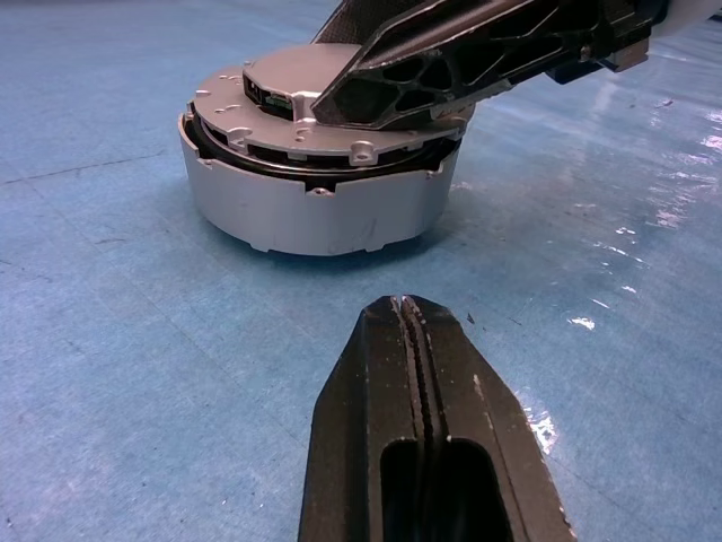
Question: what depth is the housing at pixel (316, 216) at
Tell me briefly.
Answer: Looks like 5.0 inches.

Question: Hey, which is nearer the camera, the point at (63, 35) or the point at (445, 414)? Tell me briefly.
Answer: The point at (445, 414), I think.

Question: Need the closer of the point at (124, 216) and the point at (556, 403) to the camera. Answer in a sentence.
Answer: The point at (556, 403) is closer to the camera.

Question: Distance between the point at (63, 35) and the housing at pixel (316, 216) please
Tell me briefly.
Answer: Best guess: 13.3 inches.

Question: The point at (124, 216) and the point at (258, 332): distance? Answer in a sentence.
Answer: I get 3.1 inches.

